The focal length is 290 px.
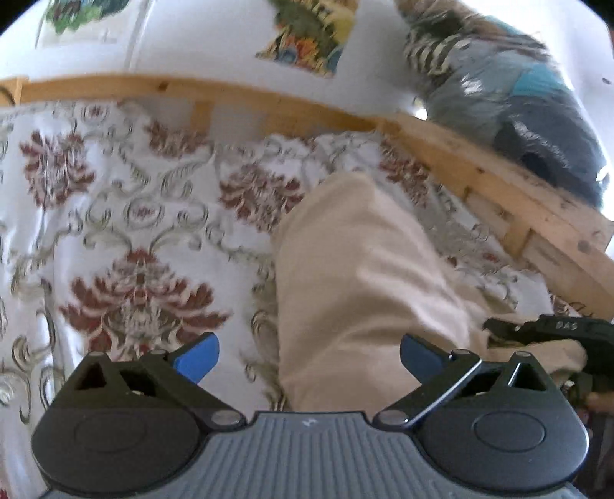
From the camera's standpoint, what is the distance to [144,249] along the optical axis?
0.301 meters

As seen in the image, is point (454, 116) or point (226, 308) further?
point (454, 116)

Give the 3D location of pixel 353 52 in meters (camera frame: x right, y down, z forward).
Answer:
(0.128, -0.620, 0.651)

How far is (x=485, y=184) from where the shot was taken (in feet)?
1.749

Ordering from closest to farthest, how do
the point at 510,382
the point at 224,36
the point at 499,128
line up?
the point at 510,382
the point at 499,128
the point at 224,36

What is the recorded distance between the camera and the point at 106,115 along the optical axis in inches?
15.62

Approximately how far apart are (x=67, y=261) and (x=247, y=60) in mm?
626

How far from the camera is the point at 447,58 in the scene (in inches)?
18.60

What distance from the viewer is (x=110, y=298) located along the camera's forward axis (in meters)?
0.224

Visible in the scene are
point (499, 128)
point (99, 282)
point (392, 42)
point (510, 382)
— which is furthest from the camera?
point (392, 42)

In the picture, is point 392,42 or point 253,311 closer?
point 253,311

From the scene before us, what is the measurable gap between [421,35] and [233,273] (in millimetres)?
751

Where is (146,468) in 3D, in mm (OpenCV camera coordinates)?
(-31, 39, 37)

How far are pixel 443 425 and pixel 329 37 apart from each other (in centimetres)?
86.6

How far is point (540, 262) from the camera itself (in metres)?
0.452

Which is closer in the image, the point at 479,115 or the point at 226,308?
the point at 226,308

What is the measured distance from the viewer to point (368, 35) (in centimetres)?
62.6

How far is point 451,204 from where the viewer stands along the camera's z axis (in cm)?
59.6

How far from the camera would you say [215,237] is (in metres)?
0.361

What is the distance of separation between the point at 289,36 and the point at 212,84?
25.5cm

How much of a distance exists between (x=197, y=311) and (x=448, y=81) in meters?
0.682

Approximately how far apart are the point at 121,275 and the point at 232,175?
28.0 cm

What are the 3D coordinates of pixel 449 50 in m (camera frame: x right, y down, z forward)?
(0.329, -0.503, 0.460)
